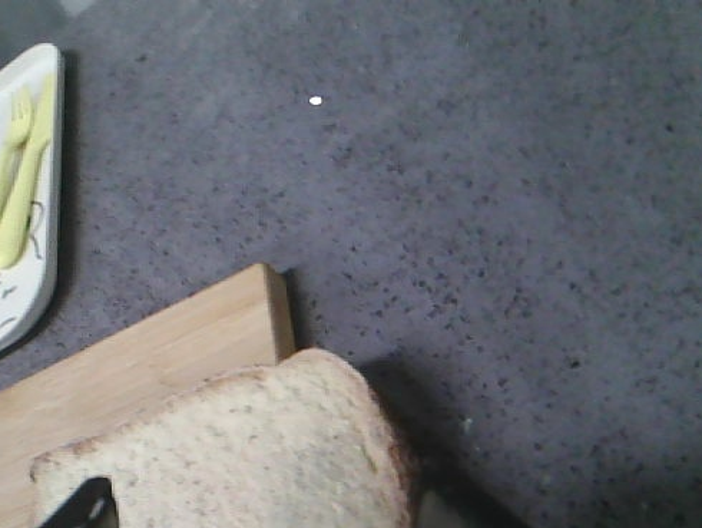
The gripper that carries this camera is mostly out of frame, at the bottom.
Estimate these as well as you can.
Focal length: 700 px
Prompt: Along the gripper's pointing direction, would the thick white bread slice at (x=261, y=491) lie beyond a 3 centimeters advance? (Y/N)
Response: Y

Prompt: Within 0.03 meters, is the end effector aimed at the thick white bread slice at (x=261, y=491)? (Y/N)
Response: N

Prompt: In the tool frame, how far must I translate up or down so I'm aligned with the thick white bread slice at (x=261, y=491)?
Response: 4.6 centimeters down

